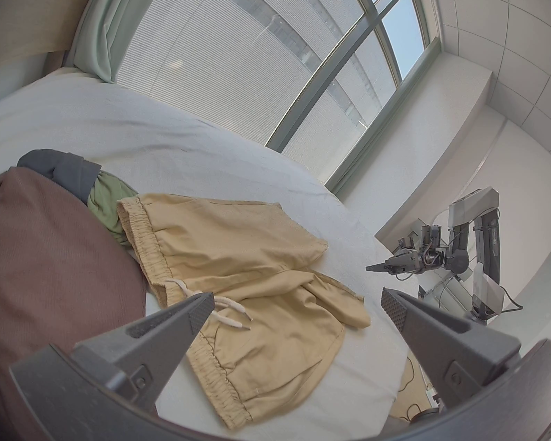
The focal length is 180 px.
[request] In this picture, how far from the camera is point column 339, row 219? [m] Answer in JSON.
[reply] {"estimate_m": 0.97}
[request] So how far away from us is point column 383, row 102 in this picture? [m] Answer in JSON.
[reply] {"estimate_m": 1.67}
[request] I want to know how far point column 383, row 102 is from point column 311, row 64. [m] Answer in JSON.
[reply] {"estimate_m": 1.17}
